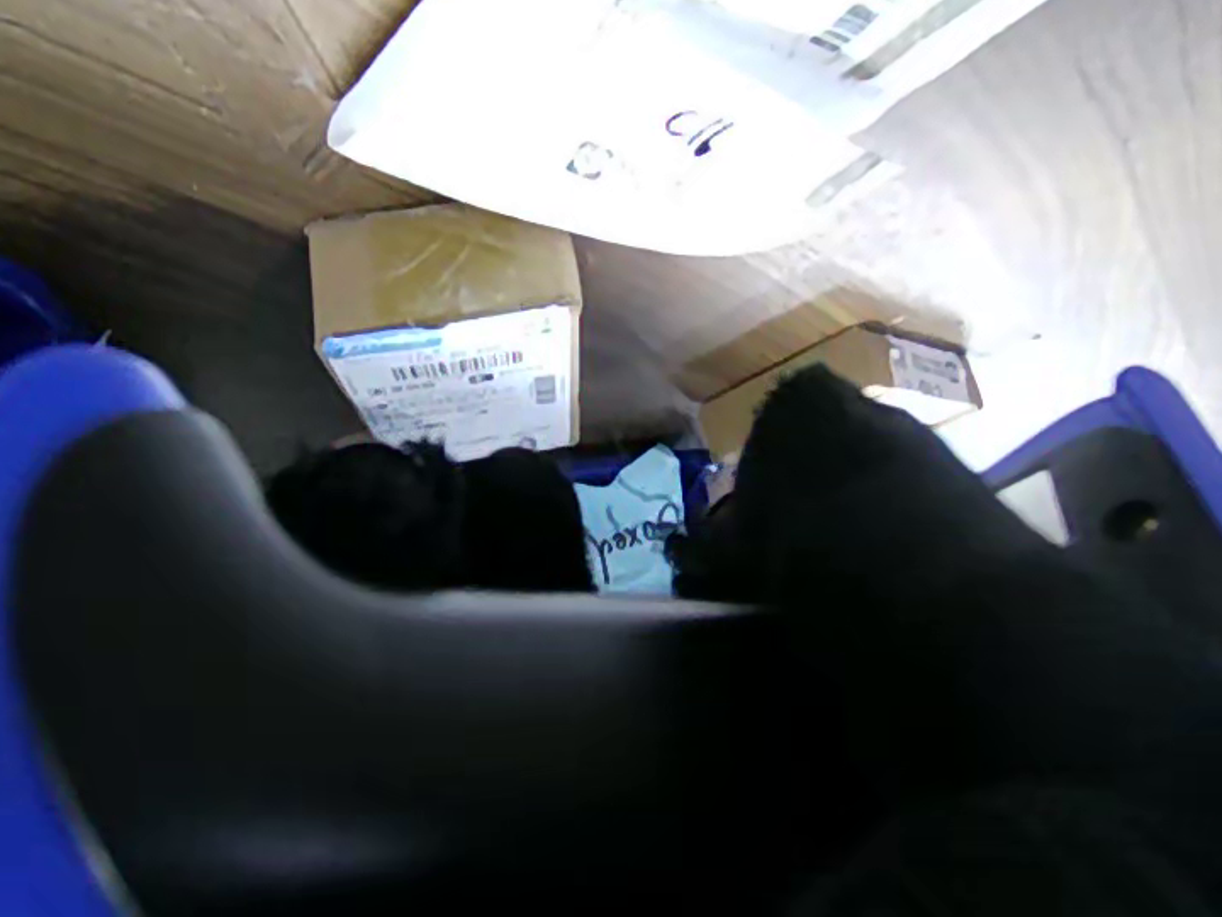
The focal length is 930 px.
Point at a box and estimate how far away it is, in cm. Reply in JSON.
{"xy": [445, 279], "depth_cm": 27.6}
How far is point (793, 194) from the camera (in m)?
0.26
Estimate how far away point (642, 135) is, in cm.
23.3
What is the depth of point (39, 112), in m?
0.23
